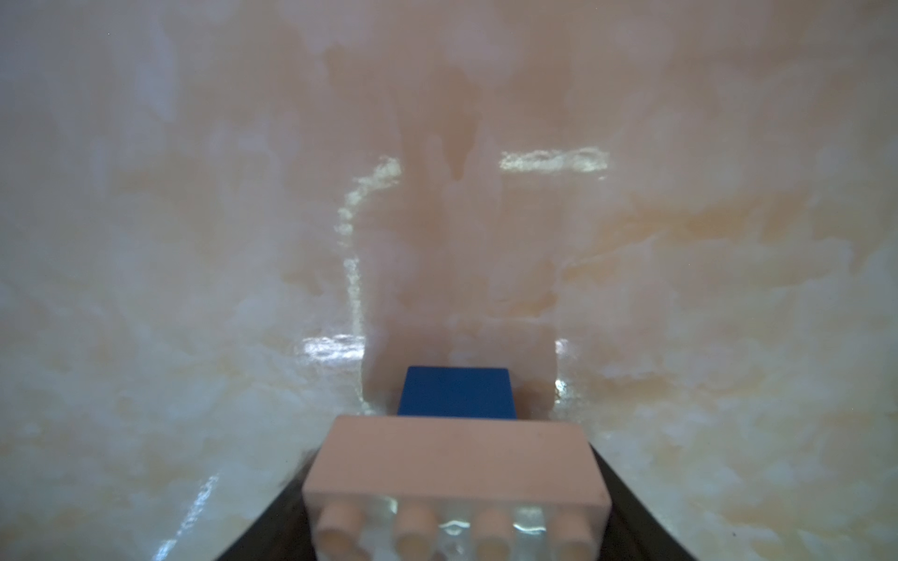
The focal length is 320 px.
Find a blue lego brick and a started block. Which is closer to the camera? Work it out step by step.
Blue lego brick: at (441, 392), depth: about 9.1 cm
Started block: at (419, 487), depth: about 6.0 cm
Depths: 6.0 < 9.1
Closer: started block
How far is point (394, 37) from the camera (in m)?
0.07
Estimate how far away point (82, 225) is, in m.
0.09
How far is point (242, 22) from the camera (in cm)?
7.1
